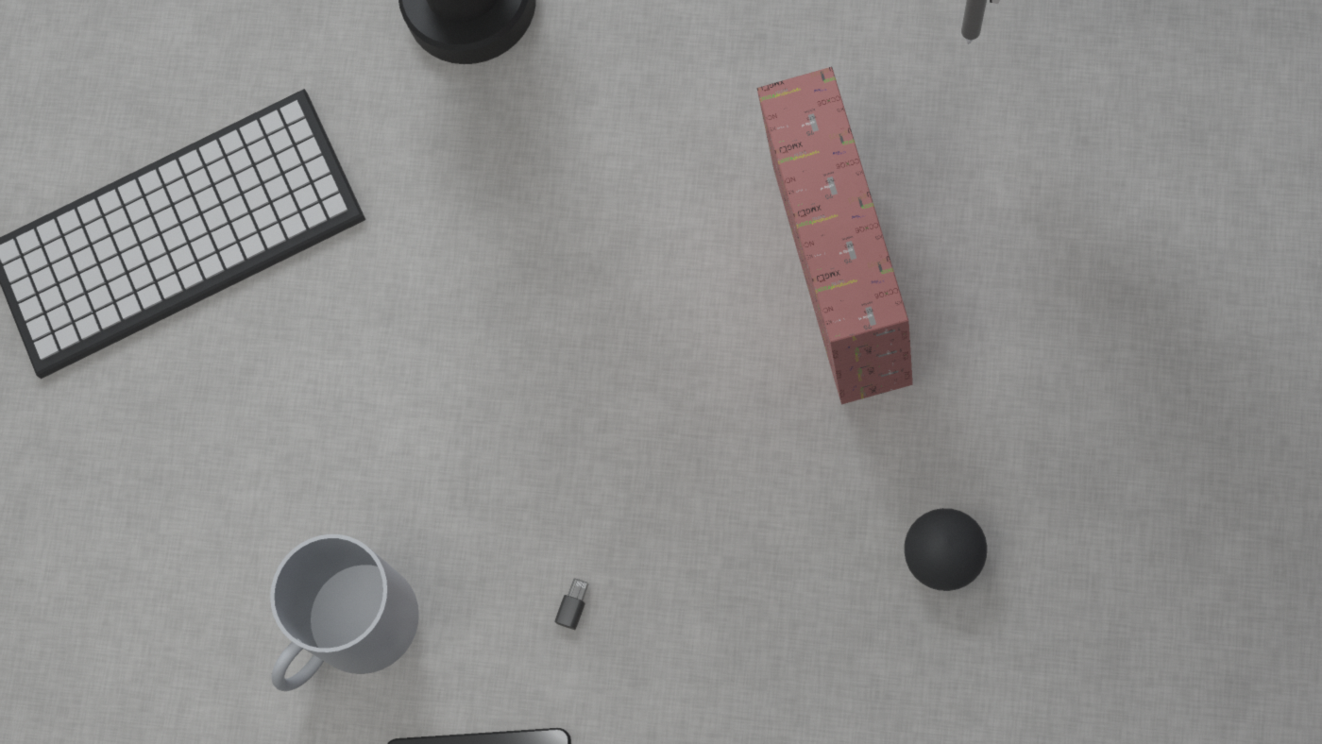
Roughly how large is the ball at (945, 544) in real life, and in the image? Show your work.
True size ≈ 6.1 cm
Edges: (942, 590), (948, 508)
Size in pixels = √((948 - 942)² + (590 - 508)²) = 82 px
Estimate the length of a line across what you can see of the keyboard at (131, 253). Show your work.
True size ≈ 30.1 cm
Edges: (11, 312), (335, 154)
Size in pixels = √((335 - 11)² + (312 - 154)²) = 360 px
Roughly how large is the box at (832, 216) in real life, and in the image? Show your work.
True size ≈ 25.9 cm
Edges: (792, 77), (883, 392)
Size in pixels = √((883 - 792)² + (392 - 77)²) = 328 px
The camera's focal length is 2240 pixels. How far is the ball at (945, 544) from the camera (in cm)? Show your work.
Depth = focal length × true size / size in pixels = 2240 × 6.1 / 82 = 166.6 cm
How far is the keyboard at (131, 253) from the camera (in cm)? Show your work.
Depth = focal length × true size / size in pixels = 2240 × 30.1 / 360 = 187.3 cm
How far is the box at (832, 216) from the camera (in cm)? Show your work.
Depth = focal length × true size / size in pixels = 2240 × 25.9 / 328 = 176.9 cm
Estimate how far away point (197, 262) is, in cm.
186.7
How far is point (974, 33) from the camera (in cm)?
170.1
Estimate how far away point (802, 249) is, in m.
1.67
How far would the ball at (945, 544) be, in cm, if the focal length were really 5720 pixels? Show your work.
Depth = focal length × true size / size in pixels = 5720 × 6.1 / 82 = 425.5 cm
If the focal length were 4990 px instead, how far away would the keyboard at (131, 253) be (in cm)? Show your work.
Depth = focal length × true size / size in pixels = 4990 × 30.1 / 360 = 417.2 cm
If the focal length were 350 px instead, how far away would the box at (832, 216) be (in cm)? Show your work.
Depth = focal length × true size / size in pixels = 350 × 25.9 / 328 = 27.6 cm
